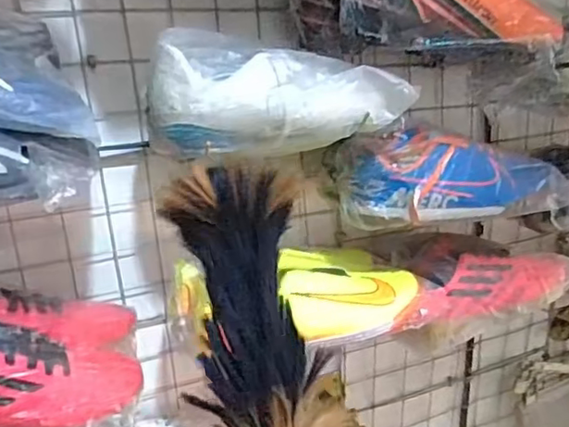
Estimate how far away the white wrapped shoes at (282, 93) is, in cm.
58.8
